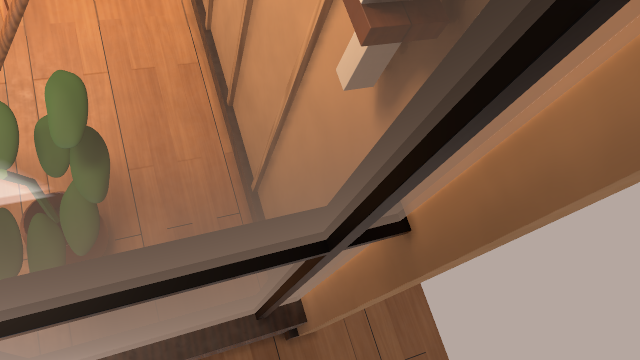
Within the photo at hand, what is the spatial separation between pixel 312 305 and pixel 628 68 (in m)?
1.704

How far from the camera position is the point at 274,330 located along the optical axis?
220.3 centimetres

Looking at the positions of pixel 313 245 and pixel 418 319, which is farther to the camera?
pixel 418 319

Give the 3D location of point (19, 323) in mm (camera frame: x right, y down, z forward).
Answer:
(-566, 270, 934)

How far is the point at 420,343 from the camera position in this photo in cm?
271.7

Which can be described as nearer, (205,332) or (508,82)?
(508,82)

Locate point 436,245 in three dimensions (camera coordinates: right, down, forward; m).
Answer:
(0.267, 0.150, 1.135)

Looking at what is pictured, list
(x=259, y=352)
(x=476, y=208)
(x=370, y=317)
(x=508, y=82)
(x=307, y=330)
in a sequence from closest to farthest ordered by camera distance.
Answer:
(x=508, y=82)
(x=476, y=208)
(x=307, y=330)
(x=259, y=352)
(x=370, y=317)

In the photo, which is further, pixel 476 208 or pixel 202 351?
pixel 202 351

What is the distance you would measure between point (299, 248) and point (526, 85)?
697mm

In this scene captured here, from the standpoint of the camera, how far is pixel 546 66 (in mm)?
516

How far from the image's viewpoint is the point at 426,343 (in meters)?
2.726

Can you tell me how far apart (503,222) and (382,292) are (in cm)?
61.8

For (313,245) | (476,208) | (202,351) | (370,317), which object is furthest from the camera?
(370,317)

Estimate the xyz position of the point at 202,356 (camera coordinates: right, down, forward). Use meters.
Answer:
(-0.533, 0.800, 2.250)

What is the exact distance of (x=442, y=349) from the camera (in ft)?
8.976

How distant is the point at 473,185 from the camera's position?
971 mm

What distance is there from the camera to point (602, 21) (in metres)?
0.458

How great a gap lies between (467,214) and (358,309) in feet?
3.020

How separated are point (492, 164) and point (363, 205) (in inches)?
9.73

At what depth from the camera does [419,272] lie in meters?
1.231

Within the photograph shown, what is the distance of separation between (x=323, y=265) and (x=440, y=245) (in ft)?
1.101

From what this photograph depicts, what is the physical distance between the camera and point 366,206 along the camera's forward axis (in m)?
0.919
